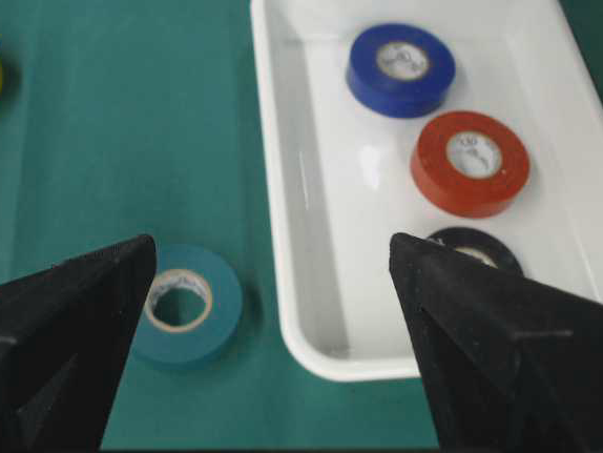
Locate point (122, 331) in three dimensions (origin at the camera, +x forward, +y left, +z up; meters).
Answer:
(0.134, 0.036, -0.021)

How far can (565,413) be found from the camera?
7.8 centimetres

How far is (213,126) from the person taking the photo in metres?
0.451

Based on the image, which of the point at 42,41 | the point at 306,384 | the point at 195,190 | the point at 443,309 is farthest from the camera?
the point at 42,41

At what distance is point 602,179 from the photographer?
43.0cm

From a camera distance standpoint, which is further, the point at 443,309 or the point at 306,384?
the point at 306,384

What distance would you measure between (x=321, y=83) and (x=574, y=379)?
418 mm

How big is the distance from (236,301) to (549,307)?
286 mm

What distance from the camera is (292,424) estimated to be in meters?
0.358

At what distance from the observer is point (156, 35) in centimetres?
48.7

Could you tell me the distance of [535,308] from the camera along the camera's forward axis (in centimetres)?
10.1

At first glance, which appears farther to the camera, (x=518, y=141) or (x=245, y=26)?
(x=245, y=26)

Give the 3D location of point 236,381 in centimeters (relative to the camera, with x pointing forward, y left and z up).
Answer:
(36.7, 3.5, -8.3)

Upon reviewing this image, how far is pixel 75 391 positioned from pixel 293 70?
1.279ft

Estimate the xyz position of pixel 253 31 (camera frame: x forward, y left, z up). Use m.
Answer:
(0.449, 0.032, 0.129)

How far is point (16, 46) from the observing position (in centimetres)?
46.7

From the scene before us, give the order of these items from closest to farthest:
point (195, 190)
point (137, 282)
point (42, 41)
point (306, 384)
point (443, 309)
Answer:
point (443, 309)
point (137, 282)
point (306, 384)
point (195, 190)
point (42, 41)

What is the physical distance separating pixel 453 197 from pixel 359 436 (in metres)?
0.157

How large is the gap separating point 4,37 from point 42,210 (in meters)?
0.148

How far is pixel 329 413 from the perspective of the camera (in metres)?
0.363

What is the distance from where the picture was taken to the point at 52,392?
0.397 feet

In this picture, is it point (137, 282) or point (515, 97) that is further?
point (515, 97)

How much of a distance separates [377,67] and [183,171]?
15.0cm
